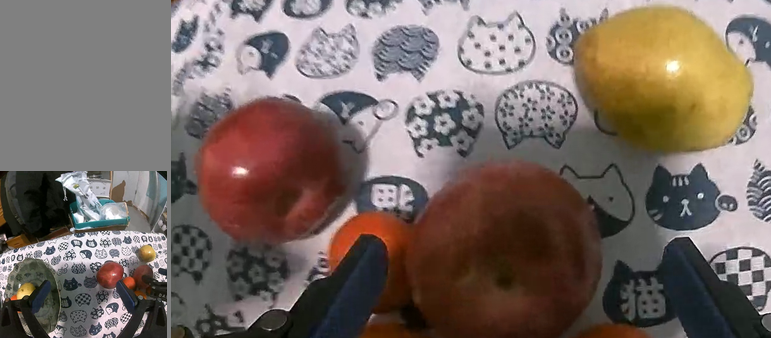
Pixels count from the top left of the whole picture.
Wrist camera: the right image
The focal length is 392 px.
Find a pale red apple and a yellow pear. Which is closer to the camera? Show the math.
Pale red apple: at (504, 236), depth ~ 11.8 cm
Yellow pear: at (662, 78), depth ~ 14.4 cm
Compare the depths: 11.8 < 14.4
Answer: pale red apple
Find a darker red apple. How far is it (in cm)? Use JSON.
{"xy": [273, 169], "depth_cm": 13.1}
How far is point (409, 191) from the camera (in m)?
0.19
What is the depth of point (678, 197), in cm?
17.9
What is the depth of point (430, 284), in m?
0.12
